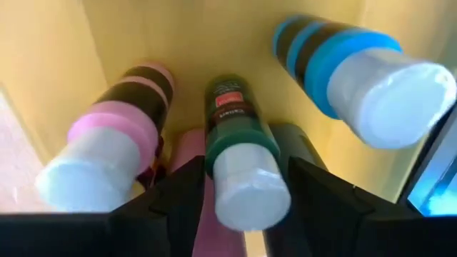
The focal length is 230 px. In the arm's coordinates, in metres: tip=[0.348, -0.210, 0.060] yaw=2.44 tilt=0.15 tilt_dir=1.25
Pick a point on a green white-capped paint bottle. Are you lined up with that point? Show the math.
Green white-capped paint bottle: pixel (239, 153)
Spot straight below the gripper: (249, 166)
Error right in the picture ≈ -0.007 m
Error up in the picture ≈ 0.019 m
Picture right, in the arm's axes = (cos(yaw), sin(yaw)) = (cos(2.44), sin(2.44)) = (-0.764, 0.645)
Picture up, in the arm's axes = (-sin(yaw), cos(yaw)) = (-0.645, -0.764)
Move = error right × picture right + error up × picture up = -0.007 × (-0.764, 0.645) + 0.019 × (-0.645, -0.764) = (-0.007, -0.019) m
New position = tip + move = (0.348, -0.210) + (-0.007, -0.019) = (0.341, -0.229) m
Distance to move = √((-0.007)² + (-0.019)²) = 0.02025 m
Lined up (within 0.02 m)? 0.02025 ≥ 0.02, so no
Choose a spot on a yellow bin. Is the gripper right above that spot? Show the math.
Yellow bin: pixel (215, 36)
Spot straight below the gripper: (249, 166)
Error right in the picture ≈ -0.014 m
Error up in the picture ≈ 0.048 m
Picture right, in the arm's axes = (cos(yaw), sin(yaw)) = (cos(2.44), sin(2.44)) = (-0.764, 0.645)
Picture up, in the arm's axes = (-sin(yaw), cos(yaw)) = (-0.645, -0.764)
Move = error right × picture right + error up × picture up = -0.014 × (-0.764, 0.645) + 0.048 × (-0.645, -0.764) = (-0.020, -0.046) m
New position = tip + move = (0.348, -0.210) + (-0.020, -0.046) = (0.328, -0.256) m
Distance to move = √((-0.020)² + (-0.046)²) = 0.050 m
Lined up (within 0.02 m)? 0.050 ≥ 0.02, so no
